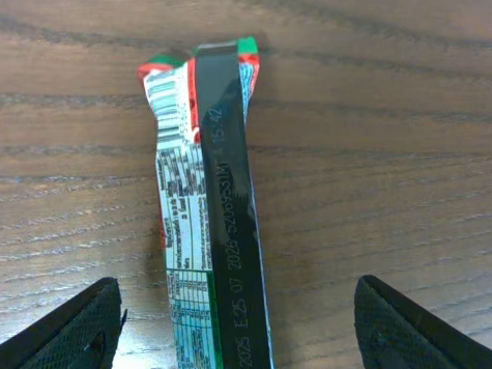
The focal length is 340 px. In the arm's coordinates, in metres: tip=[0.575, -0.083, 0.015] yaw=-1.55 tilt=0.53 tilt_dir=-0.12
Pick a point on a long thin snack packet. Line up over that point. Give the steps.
Long thin snack packet: at (205, 203)
Spot straight below the gripper: (232, 304)
Error right in the picture ≈ -0.008 m
Error up in the picture ≈ 0.028 m
Picture right, in the arm's axes = (cos(yaw), sin(yaw)) = (cos(-1.55), sin(-1.55)) = (0.021, -1.000)
Picture up, in the arm's axes = (-sin(yaw), cos(yaw)) = (1.000, 0.021)
Move = error right * picture right + error up * picture up = -0.008 * (0.021, -1.000) + 0.028 * (1.000, 0.021) = (0.028, 0.009) m
New position = tip + move = (0.575, -0.083) + (0.028, 0.009) = (0.603, -0.074) m
Length of the move = sqrt(0.028^2 + 0.009^2) = 0.029 m
Lined up already (within 0.02 m)? 0.029 >= 0.02, so no
